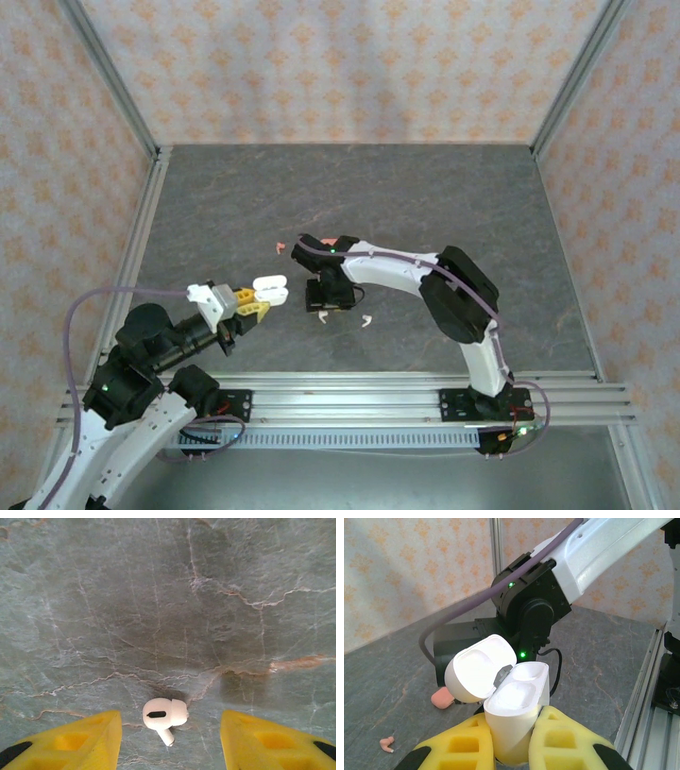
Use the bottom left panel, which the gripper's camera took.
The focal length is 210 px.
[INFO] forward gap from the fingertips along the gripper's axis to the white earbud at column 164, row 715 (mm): 5
